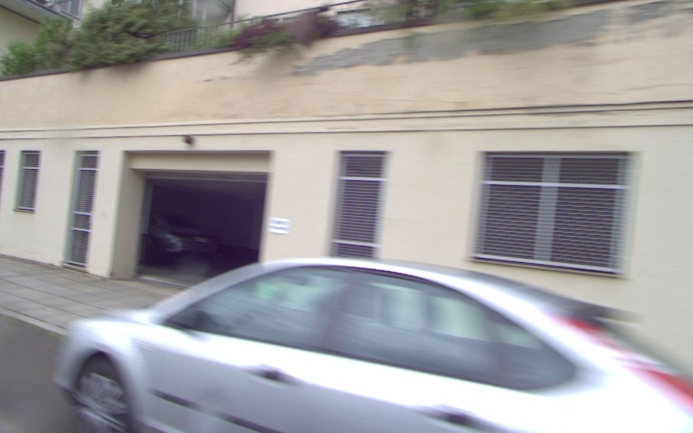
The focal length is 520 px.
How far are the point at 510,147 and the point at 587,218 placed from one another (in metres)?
7.93

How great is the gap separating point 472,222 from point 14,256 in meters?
10.8

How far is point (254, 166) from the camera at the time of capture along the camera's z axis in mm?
8998

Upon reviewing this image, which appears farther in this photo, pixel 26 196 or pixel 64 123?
pixel 26 196

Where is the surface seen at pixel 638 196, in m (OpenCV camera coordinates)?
(3.28, -0.20, 6.07)

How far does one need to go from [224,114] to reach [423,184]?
154 inches

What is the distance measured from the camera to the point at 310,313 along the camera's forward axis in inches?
169

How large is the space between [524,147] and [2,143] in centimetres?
1230

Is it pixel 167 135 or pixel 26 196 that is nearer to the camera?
pixel 167 135

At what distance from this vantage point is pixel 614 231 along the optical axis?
13.3m

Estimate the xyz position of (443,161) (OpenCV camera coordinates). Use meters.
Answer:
(1.30, -0.70, 7.13)

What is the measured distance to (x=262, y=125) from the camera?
8659 millimetres

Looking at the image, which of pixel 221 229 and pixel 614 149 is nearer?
pixel 614 149

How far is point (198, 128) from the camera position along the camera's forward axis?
30.7 feet

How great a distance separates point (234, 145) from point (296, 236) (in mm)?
2032

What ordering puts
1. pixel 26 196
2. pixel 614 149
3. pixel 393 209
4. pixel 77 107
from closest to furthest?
pixel 614 149 < pixel 393 209 < pixel 77 107 < pixel 26 196

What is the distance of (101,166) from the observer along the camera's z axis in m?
10.6

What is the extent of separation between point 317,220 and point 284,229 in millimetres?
625

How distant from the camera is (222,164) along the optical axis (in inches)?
368

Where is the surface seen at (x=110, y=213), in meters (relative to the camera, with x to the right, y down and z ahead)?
(-4.82, -0.07, 10.32)

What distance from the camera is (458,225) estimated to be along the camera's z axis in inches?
275

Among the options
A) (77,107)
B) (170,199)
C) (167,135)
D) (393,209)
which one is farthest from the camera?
(170,199)

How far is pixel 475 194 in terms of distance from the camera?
691 cm
